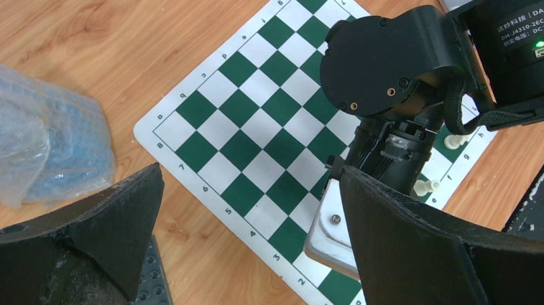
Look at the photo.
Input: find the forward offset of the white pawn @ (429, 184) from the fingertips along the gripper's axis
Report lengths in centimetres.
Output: The white pawn @ (429, 184) is 9.2 centimeters ahead.
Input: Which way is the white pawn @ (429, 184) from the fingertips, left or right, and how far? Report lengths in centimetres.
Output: 19.4 centimeters to the right, approximately.
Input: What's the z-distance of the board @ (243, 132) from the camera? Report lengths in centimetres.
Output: I'd estimate 37.7 centimeters.
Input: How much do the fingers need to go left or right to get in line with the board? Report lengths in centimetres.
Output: Best guess: 1.2 centimeters to the left.
